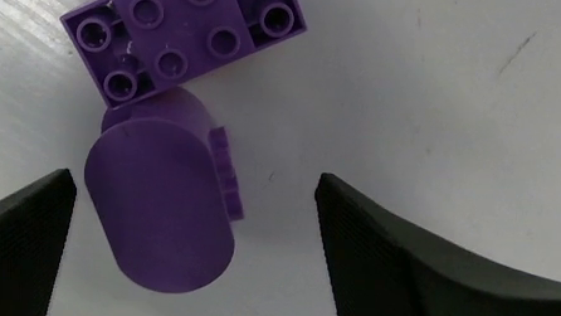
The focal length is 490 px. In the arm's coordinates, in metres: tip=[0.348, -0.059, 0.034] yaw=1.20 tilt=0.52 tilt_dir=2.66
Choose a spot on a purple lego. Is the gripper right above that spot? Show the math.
Purple lego: at (220, 5)
Where the gripper would land: (192, 180)
Gap right in the image ≈ 0.008 m
Gap up in the image ≈ 0.051 m
Image right, in the arm's axes = (cos(yaw), sin(yaw)) = (cos(1.20), sin(1.20)) = (0.362, 0.932)
Image up, in the arm's axes = (-sin(yaw), cos(yaw)) = (-0.932, 0.362)
Move = gap right × image right + gap up × image up = 0.008 × (0.362, 0.932) + 0.051 × (-0.932, 0.362) = (-0.045, 0.026) m
Target = tip + move = (0.348, -0.059) + (-0.045, 0.026) = (0.303, -0.033) m
Length of the move = √((-0.045)² + 0.026²) = 0.052 m
Lined up (within 0.02 m)? 0.052 ≥ 0.02, so no
